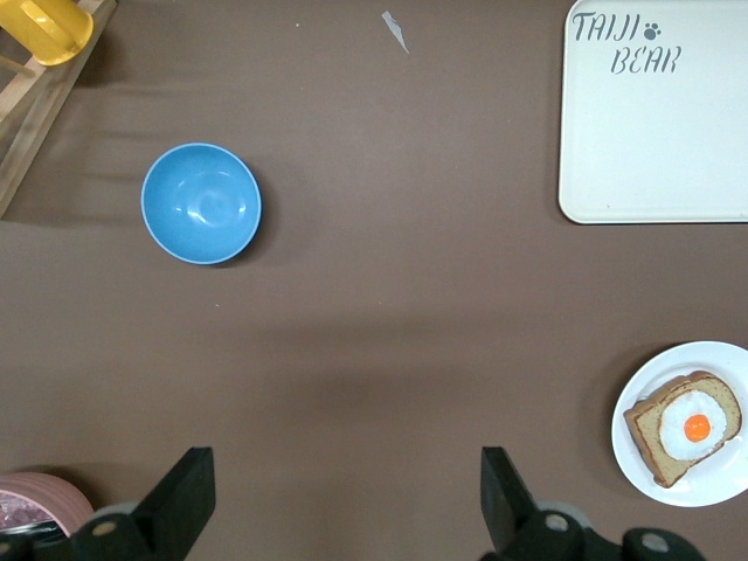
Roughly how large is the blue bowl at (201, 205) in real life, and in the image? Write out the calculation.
Actual size ~ 13.5 cm
Opposite edges: (157, 159), (245, 247)
Apparent size = sqrt((245 - 157)**2 + (247 - 159)**2) = 124 px
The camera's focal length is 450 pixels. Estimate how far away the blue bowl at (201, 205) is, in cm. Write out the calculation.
Distance = focal length * actual size / apparent size = 450 * 13.5 / 124 = 49.0 cm
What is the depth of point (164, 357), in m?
0.579
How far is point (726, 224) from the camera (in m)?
0.564
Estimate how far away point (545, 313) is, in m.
0.576
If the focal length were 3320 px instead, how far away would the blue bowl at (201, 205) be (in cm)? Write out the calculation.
Distance = focal length * actual size / apparent size = 3320 * 13.5 / 124 = 361.5 cm
